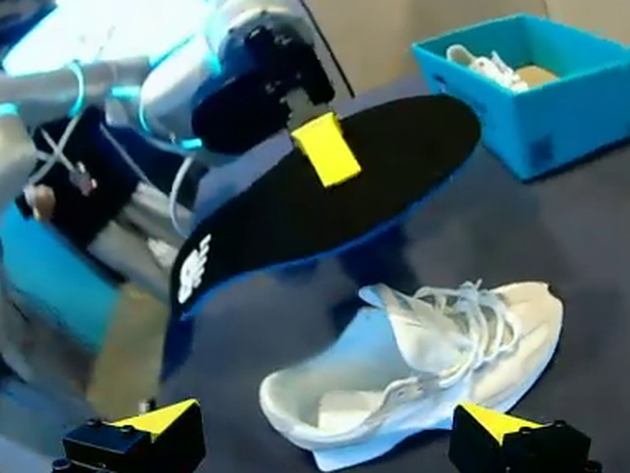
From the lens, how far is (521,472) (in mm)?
56

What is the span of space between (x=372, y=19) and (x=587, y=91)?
5.162 ft

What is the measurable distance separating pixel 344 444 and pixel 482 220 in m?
0.33

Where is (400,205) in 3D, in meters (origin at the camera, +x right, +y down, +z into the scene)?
(0.042, -0.016, 0.168)

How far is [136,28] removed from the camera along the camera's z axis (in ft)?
4.56

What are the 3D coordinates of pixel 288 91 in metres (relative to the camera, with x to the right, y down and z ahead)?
(-0.019, -0.101, 0.227)

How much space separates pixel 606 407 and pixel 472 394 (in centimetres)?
14.4

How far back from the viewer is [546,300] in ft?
0.84

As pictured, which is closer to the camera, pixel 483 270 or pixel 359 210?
pixel 359 210

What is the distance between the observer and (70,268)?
86.85 inches

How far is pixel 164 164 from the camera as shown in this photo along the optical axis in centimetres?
214.1

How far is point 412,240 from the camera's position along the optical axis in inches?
18.24

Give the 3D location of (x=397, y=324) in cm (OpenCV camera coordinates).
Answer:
(4.9, 5.2, 19.7)

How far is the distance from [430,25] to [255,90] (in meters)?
1.94

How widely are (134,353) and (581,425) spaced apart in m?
2.26

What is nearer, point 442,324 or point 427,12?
point 442,324

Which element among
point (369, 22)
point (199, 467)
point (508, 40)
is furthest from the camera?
point (369, 22)

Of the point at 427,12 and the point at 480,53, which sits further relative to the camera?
the point at 427,12

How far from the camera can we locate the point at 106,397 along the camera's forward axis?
1.75 metres

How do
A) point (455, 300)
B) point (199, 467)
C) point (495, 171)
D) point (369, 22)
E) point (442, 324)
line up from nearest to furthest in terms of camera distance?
point (442, 324) → point (455, 300) → point (199, 467) → point (495, 171) → point (369, 22)

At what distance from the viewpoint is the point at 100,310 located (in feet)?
7.65

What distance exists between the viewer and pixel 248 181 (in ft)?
2.77

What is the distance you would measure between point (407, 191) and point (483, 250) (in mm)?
280
